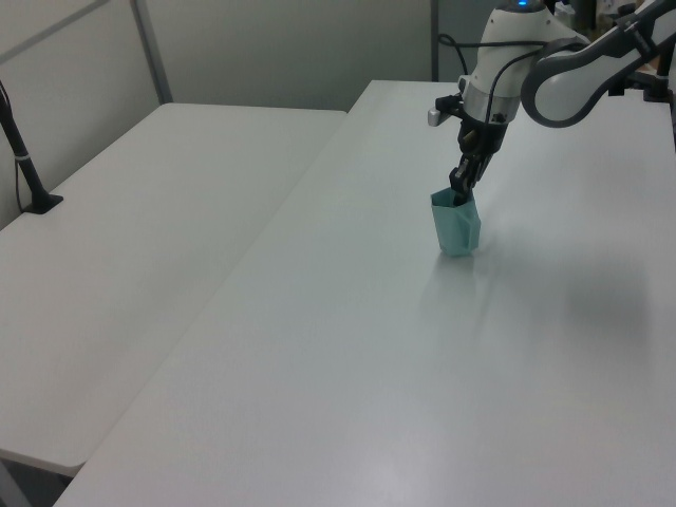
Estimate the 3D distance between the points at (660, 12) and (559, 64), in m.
0.133
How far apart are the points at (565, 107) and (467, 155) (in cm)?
22.1
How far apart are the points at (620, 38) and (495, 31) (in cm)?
18.2
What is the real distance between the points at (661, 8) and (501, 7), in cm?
22.3
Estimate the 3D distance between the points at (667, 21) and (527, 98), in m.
0.193
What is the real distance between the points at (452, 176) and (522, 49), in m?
0.239
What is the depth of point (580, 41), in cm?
94.8
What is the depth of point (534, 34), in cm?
94.3
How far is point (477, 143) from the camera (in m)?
1.062
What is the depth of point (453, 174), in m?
1.089
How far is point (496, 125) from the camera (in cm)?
106.2
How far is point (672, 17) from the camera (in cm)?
81.4
